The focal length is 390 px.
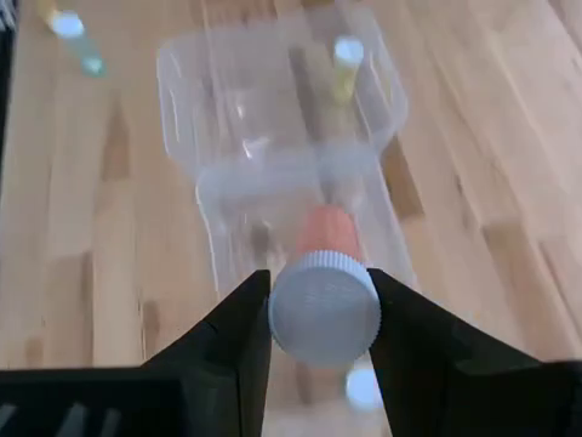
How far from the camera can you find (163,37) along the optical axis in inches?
17.68

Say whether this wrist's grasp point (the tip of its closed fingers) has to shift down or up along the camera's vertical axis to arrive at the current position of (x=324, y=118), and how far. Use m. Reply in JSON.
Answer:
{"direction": "up", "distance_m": 0.120}

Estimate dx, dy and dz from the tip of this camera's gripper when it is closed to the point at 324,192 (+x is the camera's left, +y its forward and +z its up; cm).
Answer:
(-2.3, 26.3, 4.3)

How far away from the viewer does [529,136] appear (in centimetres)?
38.9

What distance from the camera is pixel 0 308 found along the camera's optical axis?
1.112 ft

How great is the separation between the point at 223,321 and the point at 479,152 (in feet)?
1.233

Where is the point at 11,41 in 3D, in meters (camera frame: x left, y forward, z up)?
(0.333, 0.457, 0.210)

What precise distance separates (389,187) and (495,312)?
0.140 m

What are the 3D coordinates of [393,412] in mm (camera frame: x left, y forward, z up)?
(-21, 82, -40)

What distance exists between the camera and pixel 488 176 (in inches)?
14.73

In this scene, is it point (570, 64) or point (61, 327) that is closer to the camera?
point (61, 327)

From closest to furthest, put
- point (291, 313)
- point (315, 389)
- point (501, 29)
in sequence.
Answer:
point (291, 313), point (315, 389), point (501, 29)

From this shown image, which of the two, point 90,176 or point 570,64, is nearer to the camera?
point 90,176

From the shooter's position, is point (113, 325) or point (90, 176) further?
point (90, 176)

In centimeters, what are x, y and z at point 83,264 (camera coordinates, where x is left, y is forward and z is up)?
(18.9, 35.2, -4.1)

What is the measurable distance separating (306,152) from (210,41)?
182 mm

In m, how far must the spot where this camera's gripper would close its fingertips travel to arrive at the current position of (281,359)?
0.231

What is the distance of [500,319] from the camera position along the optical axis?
32.7cm

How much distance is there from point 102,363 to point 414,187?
314mm

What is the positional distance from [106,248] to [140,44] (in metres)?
0.244

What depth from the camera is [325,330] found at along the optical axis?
0.290 ft

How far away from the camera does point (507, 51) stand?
16.84 inches

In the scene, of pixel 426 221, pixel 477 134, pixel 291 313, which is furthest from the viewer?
pixel 477 134

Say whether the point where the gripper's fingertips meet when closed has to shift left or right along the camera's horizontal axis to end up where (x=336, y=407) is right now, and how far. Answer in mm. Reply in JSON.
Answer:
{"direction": "right", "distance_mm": 27}

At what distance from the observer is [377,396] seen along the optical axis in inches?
12.12

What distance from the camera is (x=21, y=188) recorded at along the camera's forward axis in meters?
0.383

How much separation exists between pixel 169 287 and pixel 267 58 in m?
0.265
